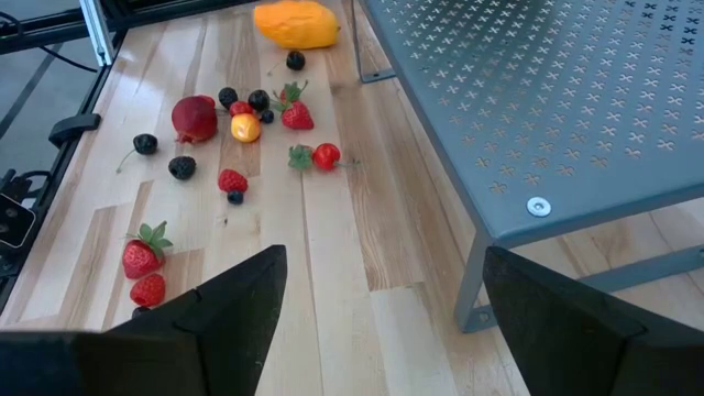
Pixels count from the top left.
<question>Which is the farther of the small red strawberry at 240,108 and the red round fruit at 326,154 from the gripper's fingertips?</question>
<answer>the small red strawberry</answer>
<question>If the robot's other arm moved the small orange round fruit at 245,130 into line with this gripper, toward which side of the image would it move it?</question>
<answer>right</answer>
